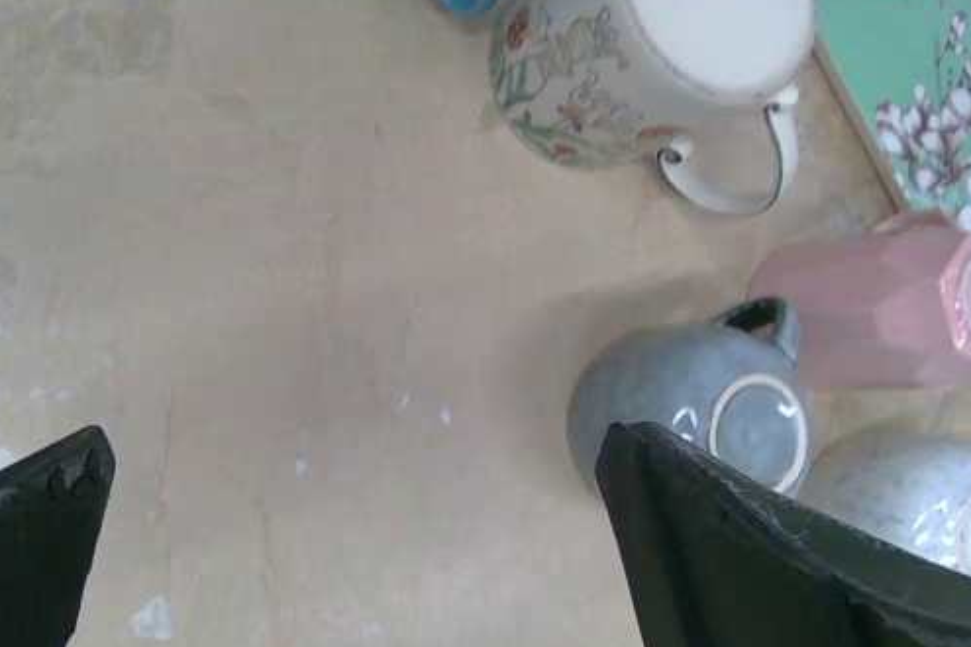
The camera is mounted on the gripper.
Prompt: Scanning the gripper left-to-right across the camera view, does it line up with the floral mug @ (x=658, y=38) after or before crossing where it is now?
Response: after

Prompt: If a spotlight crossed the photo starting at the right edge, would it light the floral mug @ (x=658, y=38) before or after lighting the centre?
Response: before

